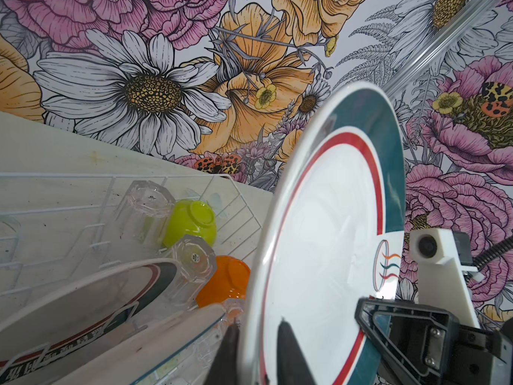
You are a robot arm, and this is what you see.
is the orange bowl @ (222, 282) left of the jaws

yes

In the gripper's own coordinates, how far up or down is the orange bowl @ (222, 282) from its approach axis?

The TCP, moving up or down in the gripper's own frame to center on the orange bowl @ (222, 282), needs to go 21.0 centimeters down.

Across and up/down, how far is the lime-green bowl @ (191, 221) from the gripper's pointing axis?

Aligning the claw with the lime-green bowl @ (191, 221) in the gripper's frame takes 11.1 centimeters to the left and 14.2 centimeters down.

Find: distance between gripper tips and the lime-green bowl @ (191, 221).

The straight-line distance between the gripper tips and the lime-green bowl @ (191, 221) is 35.4 centimeters.

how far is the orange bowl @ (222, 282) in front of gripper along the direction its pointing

Along the tool axis, the orange bowl @ (222, 282) sits beyond the tool tip by 24.2 centimeters.

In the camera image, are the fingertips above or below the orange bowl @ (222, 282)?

The fingertips appear below the orange bowl @ (222, 282) in the camera image.

